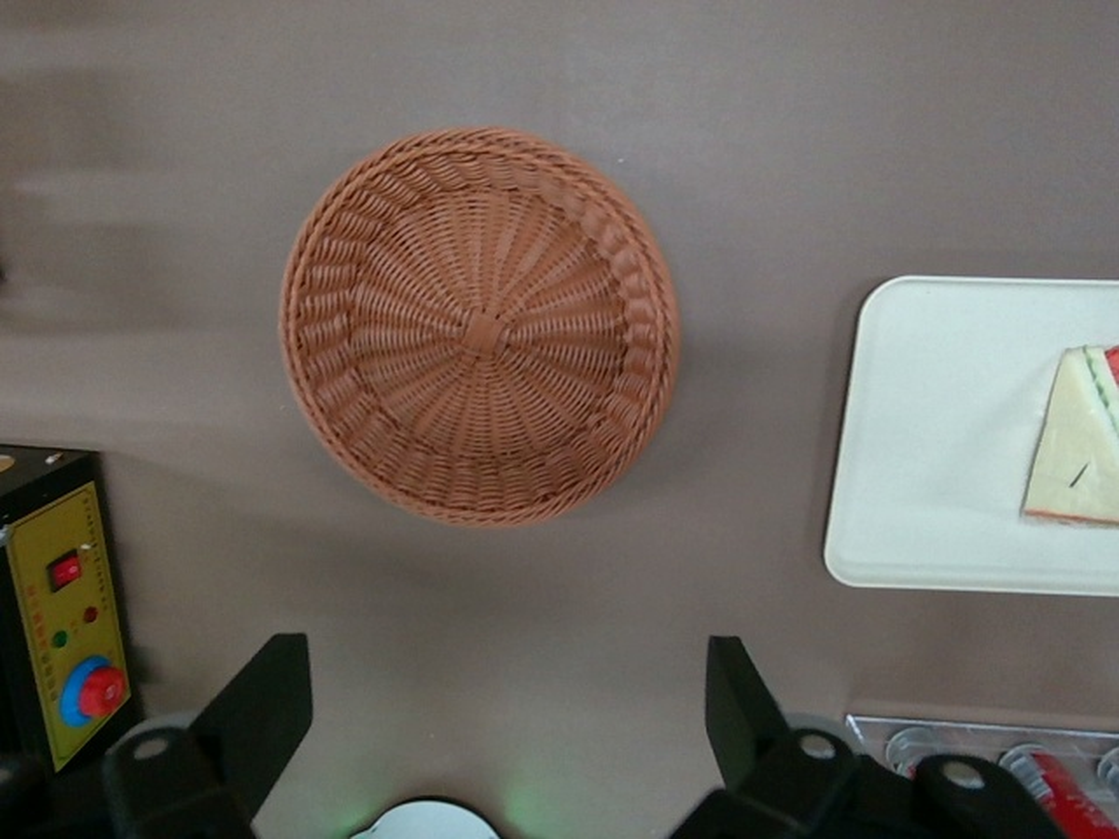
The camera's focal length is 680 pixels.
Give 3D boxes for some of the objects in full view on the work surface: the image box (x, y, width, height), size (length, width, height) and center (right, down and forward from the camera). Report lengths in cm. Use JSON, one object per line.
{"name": "brown wicker basket", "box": [281, 129, 397, 397], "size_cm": [28.1, 28.0, 6.1], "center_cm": [-5.9, -6.3, 51.9]}

